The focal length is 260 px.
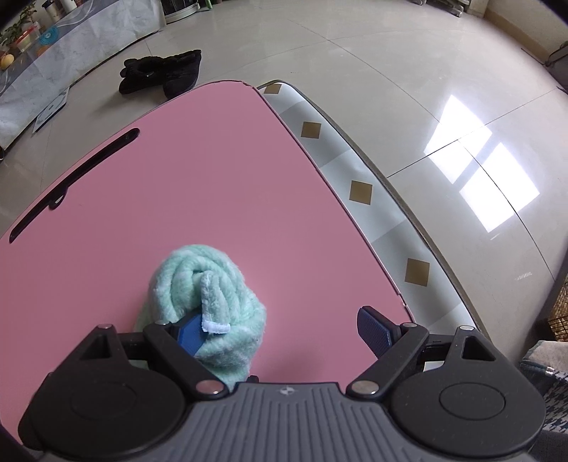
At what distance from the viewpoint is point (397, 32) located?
2.562ft

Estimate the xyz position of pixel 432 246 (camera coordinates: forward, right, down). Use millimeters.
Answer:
(444, 274, -3)

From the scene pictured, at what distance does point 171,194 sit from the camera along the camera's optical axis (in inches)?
9.05

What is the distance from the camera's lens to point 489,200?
492mm

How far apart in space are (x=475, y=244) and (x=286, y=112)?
20.57 inches

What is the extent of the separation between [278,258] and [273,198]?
2.10 inches

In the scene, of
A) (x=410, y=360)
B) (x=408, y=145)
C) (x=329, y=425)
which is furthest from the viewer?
(x=408, y=145)

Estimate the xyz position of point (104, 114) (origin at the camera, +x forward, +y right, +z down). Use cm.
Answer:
(71.3, -66.4, -48.5)

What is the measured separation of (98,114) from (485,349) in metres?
1.145

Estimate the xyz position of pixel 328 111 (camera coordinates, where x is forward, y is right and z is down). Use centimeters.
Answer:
(60.0, 10.8, -34.1)

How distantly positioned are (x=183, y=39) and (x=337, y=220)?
48.79 inches

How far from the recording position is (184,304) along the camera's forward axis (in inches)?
4.59

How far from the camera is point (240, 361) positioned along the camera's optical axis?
128mm

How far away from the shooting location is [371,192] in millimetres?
491

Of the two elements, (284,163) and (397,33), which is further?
(397,33)

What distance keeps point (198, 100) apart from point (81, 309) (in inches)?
10.64

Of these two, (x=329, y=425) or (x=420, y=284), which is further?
(x=420, y=284)

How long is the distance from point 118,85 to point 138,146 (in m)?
0.916

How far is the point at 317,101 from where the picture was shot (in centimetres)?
61.7

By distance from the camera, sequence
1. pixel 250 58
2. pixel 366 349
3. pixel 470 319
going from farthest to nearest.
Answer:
pixel 250 58
pixel 470 319
pixel 366 349

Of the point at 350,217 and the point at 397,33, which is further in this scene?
the point at 397,33

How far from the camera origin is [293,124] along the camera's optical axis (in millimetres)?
564

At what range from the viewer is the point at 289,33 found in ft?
2.581
